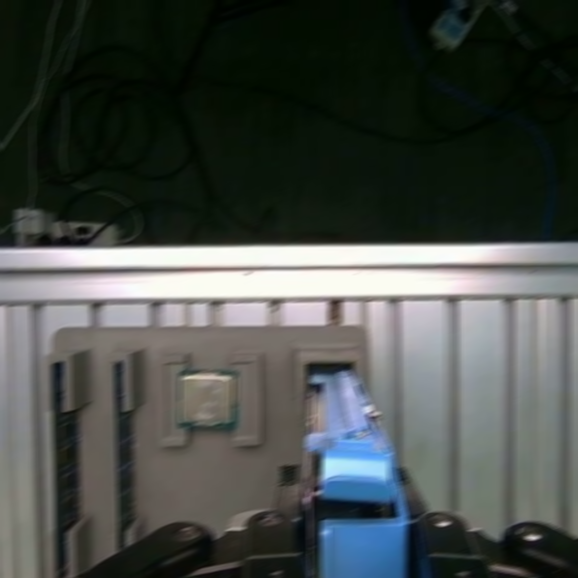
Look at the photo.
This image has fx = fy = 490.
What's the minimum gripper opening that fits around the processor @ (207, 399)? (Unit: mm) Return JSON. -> {"result_mm": 36}
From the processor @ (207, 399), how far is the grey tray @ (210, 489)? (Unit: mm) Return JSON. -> {"result_mm": 64}
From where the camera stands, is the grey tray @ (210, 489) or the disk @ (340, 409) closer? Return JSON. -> {"result": "disk"}
